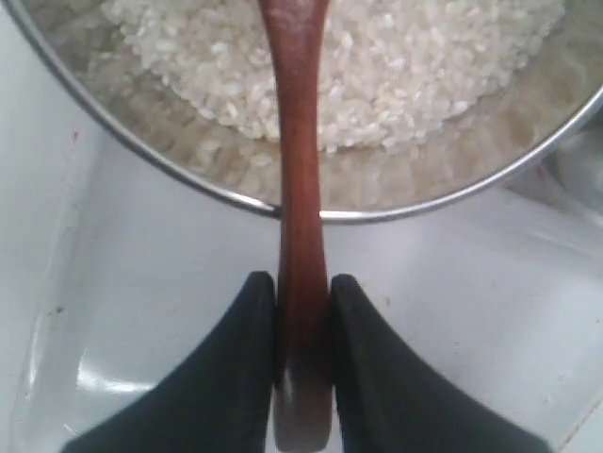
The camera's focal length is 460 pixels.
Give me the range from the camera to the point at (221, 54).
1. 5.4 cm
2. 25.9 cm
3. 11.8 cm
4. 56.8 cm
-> 3. 11.8 cm
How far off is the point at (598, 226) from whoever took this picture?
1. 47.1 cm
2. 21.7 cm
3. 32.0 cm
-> 2. 21.7 cm
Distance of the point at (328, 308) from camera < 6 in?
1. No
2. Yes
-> 2. Yes
